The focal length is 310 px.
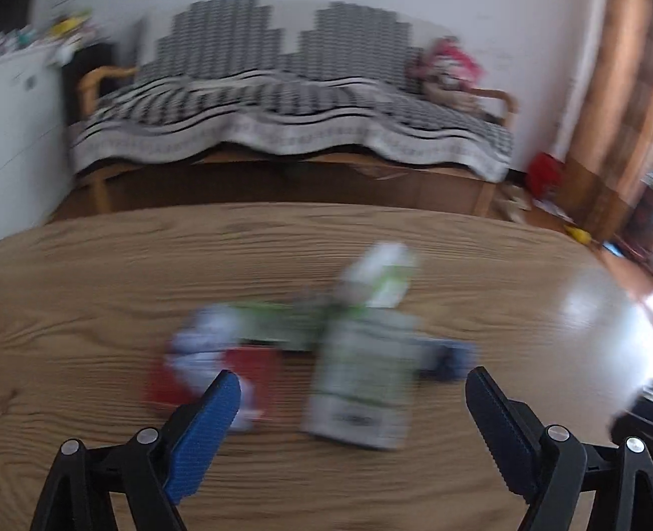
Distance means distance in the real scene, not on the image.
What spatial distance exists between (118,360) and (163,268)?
4.54 inches

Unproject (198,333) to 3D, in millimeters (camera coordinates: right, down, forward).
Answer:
(-80, 41, 175)

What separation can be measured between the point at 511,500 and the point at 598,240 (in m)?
2.100

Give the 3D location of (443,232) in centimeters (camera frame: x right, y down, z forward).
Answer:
(16.3, -4.8, 40.6)

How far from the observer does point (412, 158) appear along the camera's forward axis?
3.281 feet

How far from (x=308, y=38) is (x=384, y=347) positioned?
1.455m

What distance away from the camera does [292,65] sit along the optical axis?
1.183 meters

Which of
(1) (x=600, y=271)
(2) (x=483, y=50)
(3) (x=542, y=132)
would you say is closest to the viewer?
(1) (x=600, y=271)

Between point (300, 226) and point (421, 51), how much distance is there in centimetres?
142.4

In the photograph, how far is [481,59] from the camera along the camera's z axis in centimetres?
139.7

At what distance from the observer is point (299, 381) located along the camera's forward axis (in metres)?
0.220

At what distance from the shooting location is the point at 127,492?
0.044 meters

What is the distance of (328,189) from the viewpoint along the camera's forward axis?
1415 millimetres

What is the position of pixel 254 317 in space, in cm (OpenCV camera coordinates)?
(-5.7, 4.0, 23.5)

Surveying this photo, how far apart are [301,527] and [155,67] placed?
5.342 feet

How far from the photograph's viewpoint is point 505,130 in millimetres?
1022

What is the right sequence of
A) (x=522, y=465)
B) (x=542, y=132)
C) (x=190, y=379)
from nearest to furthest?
(x=522, y=465), (x=190, y=379), (x=542, y=132)

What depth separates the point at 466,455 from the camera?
7.00 inches

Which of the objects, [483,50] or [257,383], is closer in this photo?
[257,383]

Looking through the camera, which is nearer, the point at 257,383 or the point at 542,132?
the point at 257,383

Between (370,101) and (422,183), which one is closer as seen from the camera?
(370,101)

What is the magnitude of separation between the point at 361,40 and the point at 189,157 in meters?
0.980

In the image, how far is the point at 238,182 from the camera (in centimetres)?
139.5
